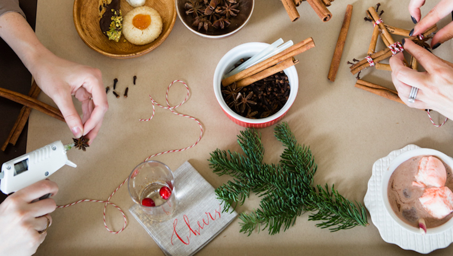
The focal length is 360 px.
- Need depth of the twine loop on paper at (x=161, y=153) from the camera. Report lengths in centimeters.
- It's roughly 47.9 centimeters from the lens.
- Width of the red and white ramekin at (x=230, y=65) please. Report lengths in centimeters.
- Looks like 10.6 centimeters.
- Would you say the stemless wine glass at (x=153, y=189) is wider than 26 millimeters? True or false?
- true
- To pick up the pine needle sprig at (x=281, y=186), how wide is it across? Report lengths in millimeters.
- Just about 125 millimeters.
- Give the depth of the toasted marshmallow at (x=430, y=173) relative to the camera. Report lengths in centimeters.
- 41.8 centimeters from the camera.
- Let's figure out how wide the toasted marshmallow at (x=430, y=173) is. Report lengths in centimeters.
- Probably around 3.9 centimeters.
